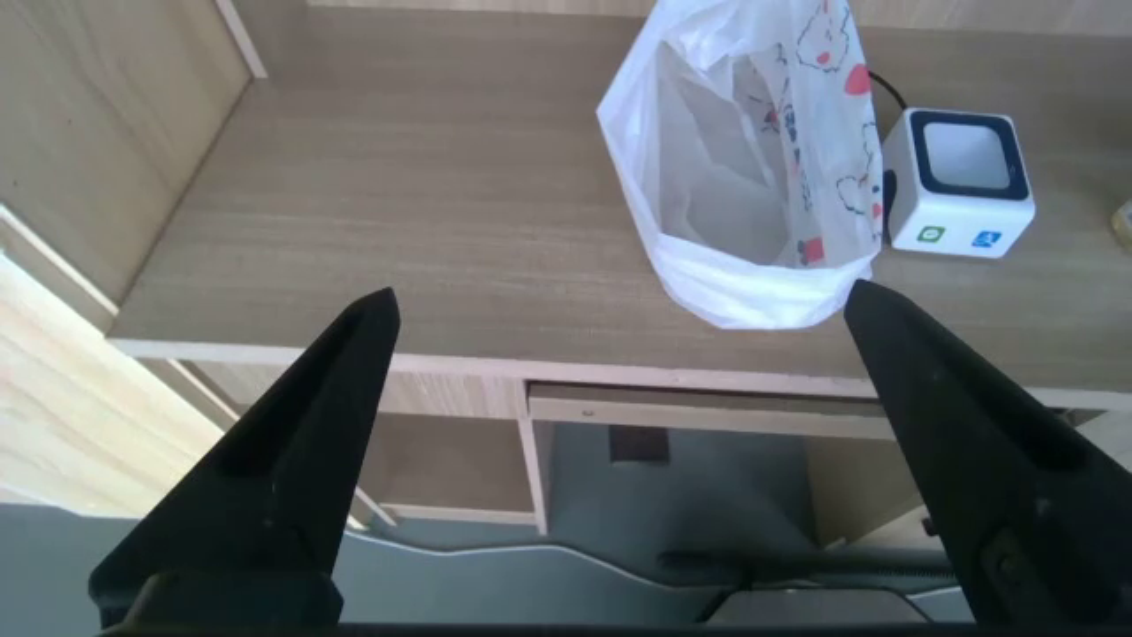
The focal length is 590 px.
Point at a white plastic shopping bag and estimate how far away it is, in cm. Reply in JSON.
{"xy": [752, 160], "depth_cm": 53.7}
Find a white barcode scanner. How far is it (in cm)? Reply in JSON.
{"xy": [959, 181], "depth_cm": 45.8}
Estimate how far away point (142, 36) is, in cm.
46.5
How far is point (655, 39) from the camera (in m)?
0.466
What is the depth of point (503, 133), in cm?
56.5
